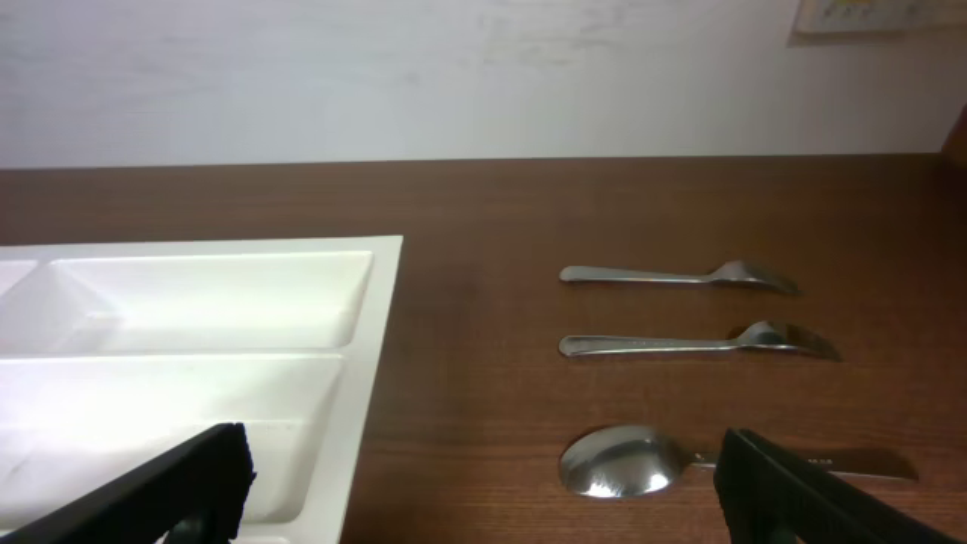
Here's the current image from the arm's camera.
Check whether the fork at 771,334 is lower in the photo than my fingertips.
no

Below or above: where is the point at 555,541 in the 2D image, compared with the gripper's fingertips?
below

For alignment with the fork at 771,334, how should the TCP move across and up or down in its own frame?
right: 201mm / down: 110mm

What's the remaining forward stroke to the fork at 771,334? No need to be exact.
approximately 219mm

